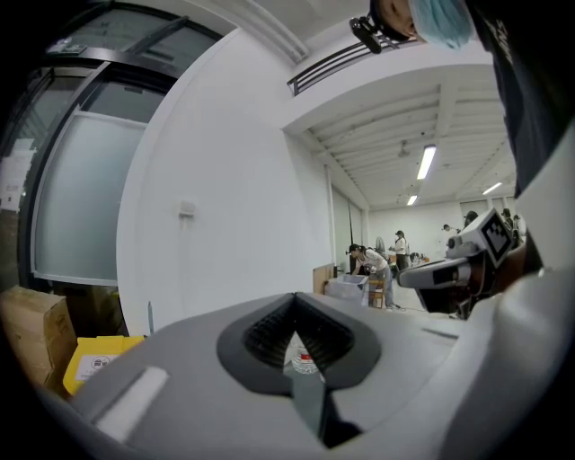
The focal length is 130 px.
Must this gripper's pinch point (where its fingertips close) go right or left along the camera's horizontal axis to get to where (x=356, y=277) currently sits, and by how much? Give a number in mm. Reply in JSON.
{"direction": "right", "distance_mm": 993}

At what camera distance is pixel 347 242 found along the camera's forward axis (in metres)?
3.254

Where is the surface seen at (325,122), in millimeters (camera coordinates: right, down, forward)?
(513, -1473, 1573)

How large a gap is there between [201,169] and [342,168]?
2749 mm

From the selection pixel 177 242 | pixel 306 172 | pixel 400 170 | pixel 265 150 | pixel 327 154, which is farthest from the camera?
pixel 400 170

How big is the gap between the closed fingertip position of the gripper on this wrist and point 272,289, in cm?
111.1

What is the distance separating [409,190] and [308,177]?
3918 millimetres

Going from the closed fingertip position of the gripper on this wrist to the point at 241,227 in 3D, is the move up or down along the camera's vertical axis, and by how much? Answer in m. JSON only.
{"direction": "up", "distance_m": 0.057}

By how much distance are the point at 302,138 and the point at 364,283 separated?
2023 mm

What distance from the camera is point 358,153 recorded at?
2.130 metres

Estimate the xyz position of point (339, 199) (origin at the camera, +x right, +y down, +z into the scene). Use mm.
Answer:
(1219, -708, 3131)

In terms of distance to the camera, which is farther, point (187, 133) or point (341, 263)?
point (341, 263)

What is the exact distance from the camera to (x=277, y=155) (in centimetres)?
131.5

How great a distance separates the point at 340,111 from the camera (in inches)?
44.31

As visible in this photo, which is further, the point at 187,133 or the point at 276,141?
the point at 276,141

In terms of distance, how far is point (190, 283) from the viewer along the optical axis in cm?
65.0

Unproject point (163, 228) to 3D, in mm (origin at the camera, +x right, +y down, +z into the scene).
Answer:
(-670, 3, 577)

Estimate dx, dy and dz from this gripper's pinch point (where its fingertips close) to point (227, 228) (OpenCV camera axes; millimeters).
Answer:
(-420, -50, 760)

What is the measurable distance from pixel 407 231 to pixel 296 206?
5135 mm

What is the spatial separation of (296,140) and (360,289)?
6.704 ft

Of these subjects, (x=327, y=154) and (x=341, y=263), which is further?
(x=341, y=263)

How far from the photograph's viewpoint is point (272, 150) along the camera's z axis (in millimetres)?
1269

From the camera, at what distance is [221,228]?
83.6 centimetres

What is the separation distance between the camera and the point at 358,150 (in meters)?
2.061

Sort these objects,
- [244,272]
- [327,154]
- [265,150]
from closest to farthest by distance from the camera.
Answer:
[244,272] → [265,150] → [327,154]

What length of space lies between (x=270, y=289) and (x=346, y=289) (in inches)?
38.36

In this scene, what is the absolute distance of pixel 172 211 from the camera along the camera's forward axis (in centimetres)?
61.8
